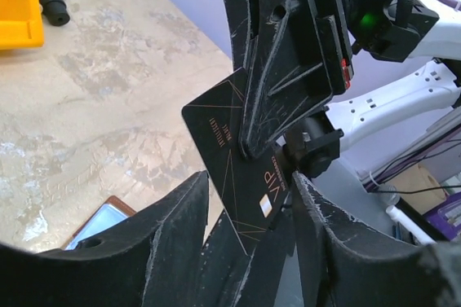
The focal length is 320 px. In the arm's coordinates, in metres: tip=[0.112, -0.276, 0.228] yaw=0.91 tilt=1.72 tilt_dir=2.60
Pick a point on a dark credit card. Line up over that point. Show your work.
Dark credit card: pixel (250, 186)
Where the gripper would land: (234, 193)
Offset right in the image: about 0.011 m
Offset up in the image: about 0.011 m
Image right, in the arm's axes = (cos(yaw), sin(yaw)) = (cos(0.91), sin(0.91)) = (0.614, 0.790)
Image up, in the arm's axes = (-sin(yaw), cos(yaw)) = (-0.790, 0.614)
Move = offset right * image right + offset up * image up = 0.011 * (0.614, 0.790) + 0.011 * (-0.790, 0.614) = (-0.002, 0.015) m
New position = tip + move = (0.112, -0.276) + (-0.002, 0.015) = (0.110, -0.261) m
Length of the move = sqrt((-0.002)^2 + 0.015^2) = 0.015 m
Lined up before moving (within 0.02 m)? 0.015 < 0.02, so yes
